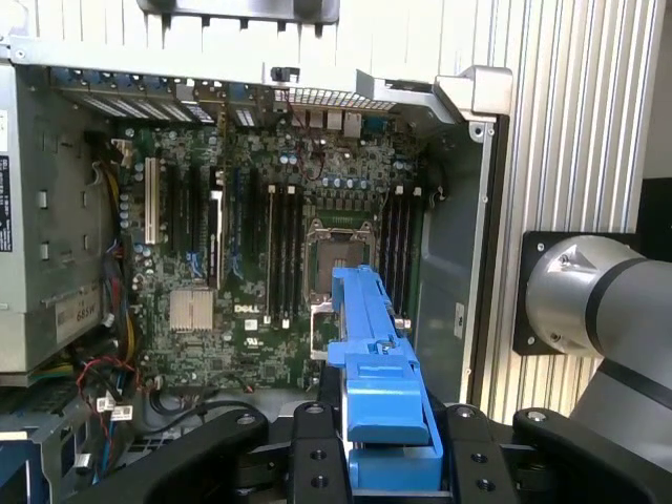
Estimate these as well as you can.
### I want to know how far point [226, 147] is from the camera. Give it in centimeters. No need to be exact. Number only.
38

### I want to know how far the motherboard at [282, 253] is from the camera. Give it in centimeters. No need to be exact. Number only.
45

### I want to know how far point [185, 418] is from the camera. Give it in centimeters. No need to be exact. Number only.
47

